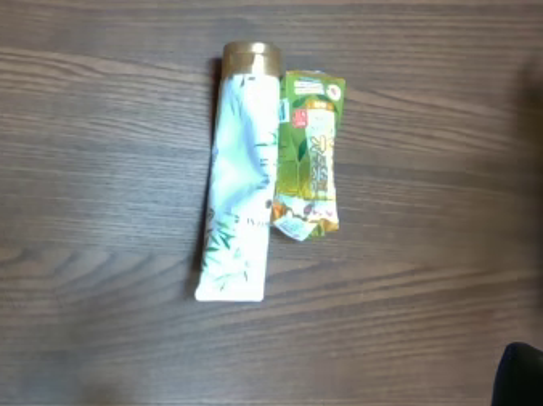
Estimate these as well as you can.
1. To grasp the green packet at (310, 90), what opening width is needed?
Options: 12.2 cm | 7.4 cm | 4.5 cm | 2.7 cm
4.5 cm
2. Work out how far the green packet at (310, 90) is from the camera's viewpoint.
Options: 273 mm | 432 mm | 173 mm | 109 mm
432 mm
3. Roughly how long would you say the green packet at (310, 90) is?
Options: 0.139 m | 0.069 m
0.139 m
